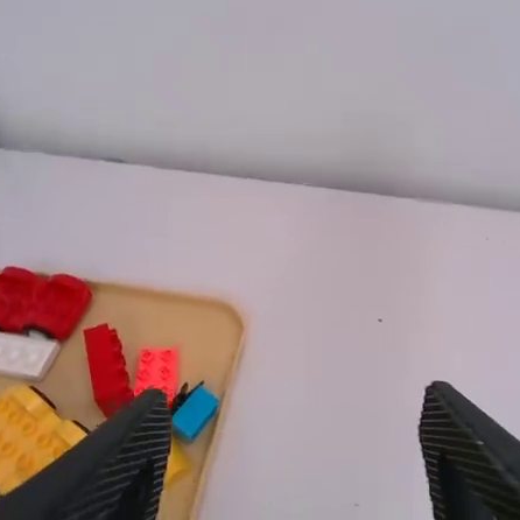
Input: To get closer to the brighter red block at <157, 371>, which way should the gripper slide sideways in the camera's view, right or left?
Output: Left
Input: In the horizontal range covered by the yellow car-shaped block at <18, 436> and the brighter red block at <157, 371>, is the brighter red block at <157, 371> at the left or right end?
Output: Right
Input: Which way would a fan aimed from the yellow car-shaped block at <18, 436> at the dark red block at <107, 369> push the air, right or left as seen by the camera?
Output: Right
Input: If I rotate the picture 90 degrees clockwise, is the gripper below or above the blue block at <194, 410>?
Output: Below
Input: To put a marker next to the dark red block at <107, 369> on the side nearest the blue block at <194, 410>, should it go on the right or left of the dark red block at <107, 369> in the photo?
Output: Right
